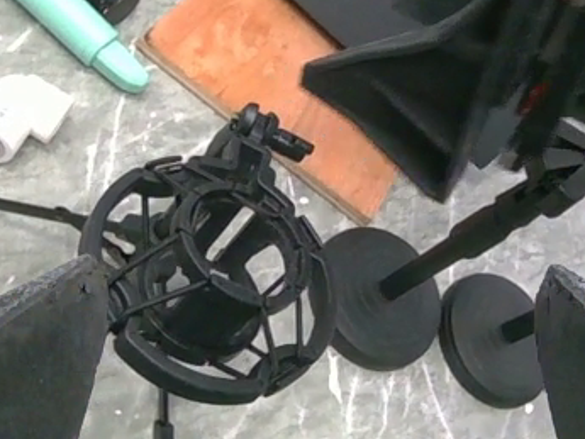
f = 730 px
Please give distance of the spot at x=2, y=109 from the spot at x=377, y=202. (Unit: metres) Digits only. 0.28
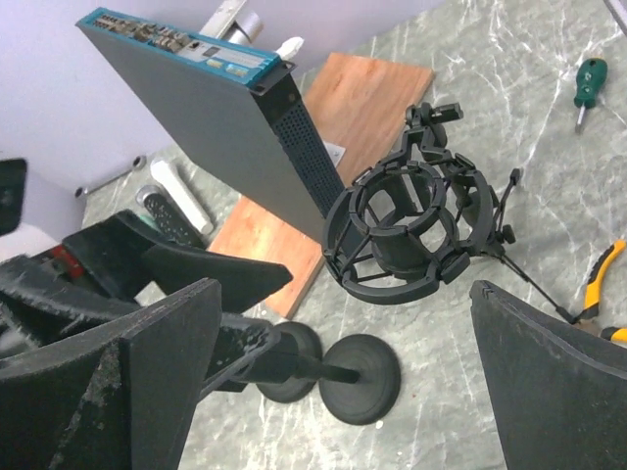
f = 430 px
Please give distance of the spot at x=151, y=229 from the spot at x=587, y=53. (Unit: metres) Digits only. 0.58
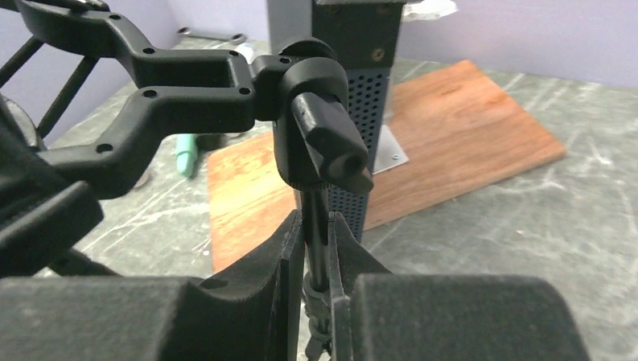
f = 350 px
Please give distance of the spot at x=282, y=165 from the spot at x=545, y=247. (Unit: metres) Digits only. 0.34
